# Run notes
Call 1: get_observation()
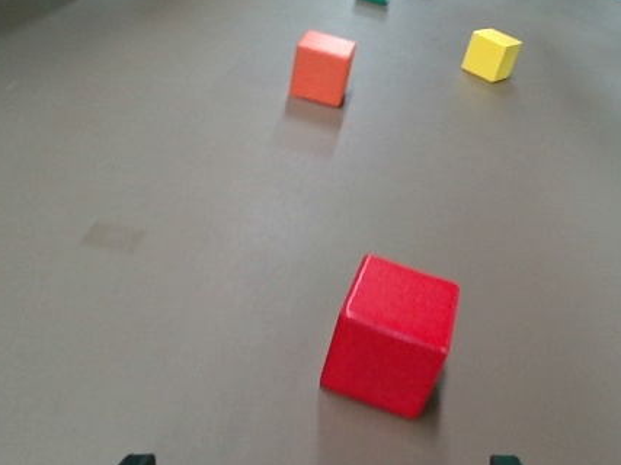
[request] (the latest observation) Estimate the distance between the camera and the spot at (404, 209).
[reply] It's roughly 415 millimeters from the lens.
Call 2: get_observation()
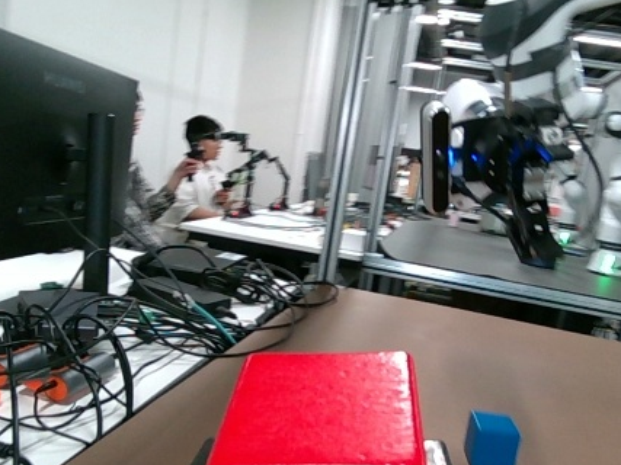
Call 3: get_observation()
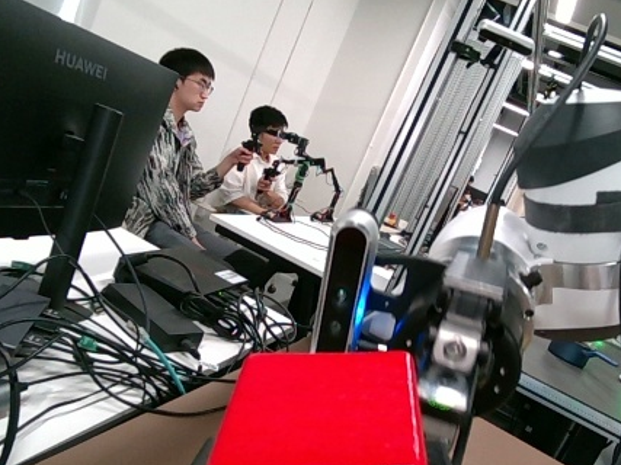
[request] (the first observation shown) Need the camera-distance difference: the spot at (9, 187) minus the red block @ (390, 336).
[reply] Approximately 109 millimeters.
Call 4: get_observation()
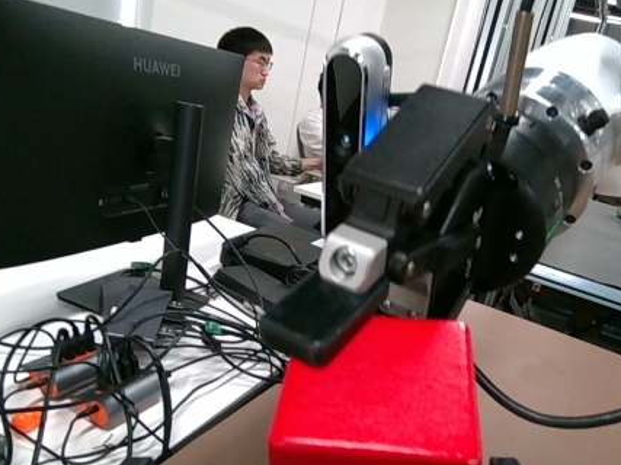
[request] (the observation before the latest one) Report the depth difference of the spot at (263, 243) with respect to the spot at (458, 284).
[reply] The spot at (263, 243) is 1793 millimeters farther back.
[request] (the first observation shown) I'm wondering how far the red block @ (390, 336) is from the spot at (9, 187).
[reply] ~248 millimeters
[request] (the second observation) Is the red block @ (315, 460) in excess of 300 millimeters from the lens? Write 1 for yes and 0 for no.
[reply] 0
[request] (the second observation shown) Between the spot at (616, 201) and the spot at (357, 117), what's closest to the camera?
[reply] The spot at (357, 117) is nearer.
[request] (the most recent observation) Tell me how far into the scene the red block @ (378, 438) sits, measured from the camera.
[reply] It's 167 millimeters away.
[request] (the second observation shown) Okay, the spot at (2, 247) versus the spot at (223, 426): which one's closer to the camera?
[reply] The spot at (223, 426) is the nearer one.
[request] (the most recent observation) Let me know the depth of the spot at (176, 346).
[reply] 799 millimeters, roughly.
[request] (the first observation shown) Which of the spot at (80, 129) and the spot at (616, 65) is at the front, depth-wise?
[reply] The spot at (80, 129) is the nearer one.
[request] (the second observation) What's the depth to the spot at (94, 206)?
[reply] I'd say 939 millimeters.
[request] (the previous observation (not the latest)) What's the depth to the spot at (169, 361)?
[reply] The camera is 873 millimeters from the spot at (169, 361).
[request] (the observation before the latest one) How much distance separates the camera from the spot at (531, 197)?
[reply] About 390 millimeters.
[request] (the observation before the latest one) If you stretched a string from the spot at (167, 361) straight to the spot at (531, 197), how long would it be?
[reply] ~630 millimeters
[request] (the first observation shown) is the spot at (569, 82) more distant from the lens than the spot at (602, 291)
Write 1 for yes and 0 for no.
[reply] 1
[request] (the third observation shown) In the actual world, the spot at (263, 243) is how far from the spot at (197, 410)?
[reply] Roughly 1327 millimeters.
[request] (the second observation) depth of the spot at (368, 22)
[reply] The spot at (368, 22) sits about 1321 millimeters away.
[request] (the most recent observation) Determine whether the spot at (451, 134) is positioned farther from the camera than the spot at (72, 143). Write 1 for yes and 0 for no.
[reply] 0
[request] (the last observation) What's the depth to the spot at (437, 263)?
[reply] Estimated at 238 millimeters.
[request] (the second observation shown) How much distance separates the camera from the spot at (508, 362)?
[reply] Its depth is about 1007 millimeters.
